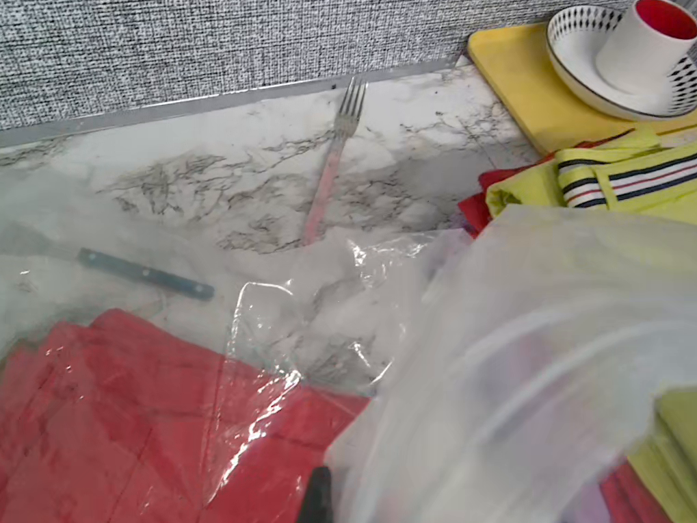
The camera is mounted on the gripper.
Measured along the camera's axes, the move that sends the yellow tray located at (510,53) to where the fork located at (350,107) is comes to 21.3 centimetres to the left, 8.7 centimetres down and 8.6 centimetres back.
Moving the cup located at (656,33) over to the fork located at (350,107) requires a horizontal shift in the frame to the left.
